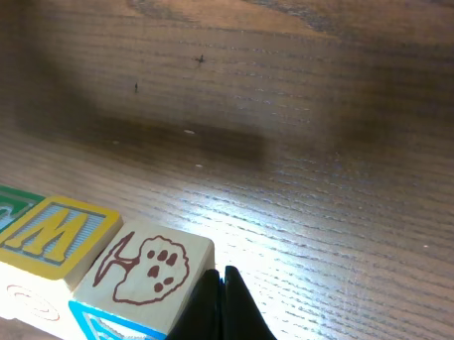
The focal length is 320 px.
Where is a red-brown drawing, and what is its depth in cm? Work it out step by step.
Location: (158, 268)
Opposite edges: (121, 301), (166, 238)
Size in pixels = √((166 - 121)² + (301 - 238)²) = 77 px
Physical size ≈ 2.2 cm
Distance from the camera = focal length · physical size / size in pixels = 320 · 2.2 / 77 = 9.1 cm
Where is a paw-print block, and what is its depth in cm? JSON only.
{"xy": [131, 293], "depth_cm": 8.7}
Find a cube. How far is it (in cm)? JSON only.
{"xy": [39, 257], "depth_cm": 9.6}
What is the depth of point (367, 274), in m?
0.143
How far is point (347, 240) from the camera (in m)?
0.144
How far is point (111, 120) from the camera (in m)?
0.175
